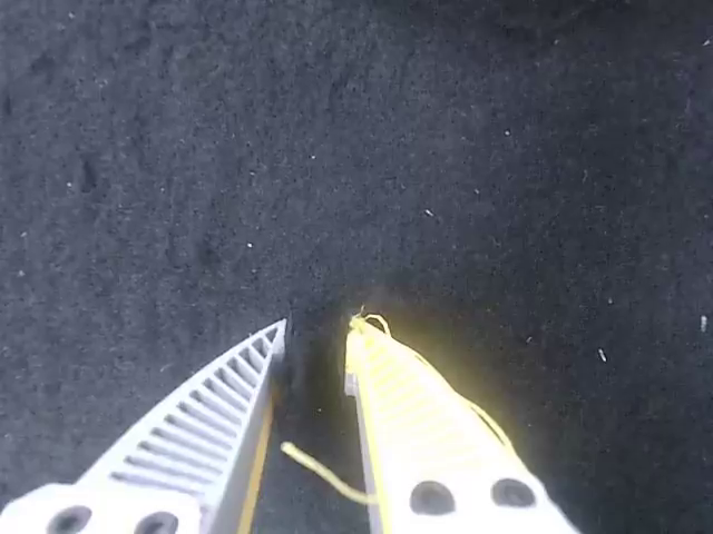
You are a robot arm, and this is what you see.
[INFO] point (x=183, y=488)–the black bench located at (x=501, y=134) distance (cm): 12
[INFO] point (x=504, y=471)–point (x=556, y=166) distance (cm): 9
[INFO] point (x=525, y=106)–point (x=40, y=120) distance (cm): 13
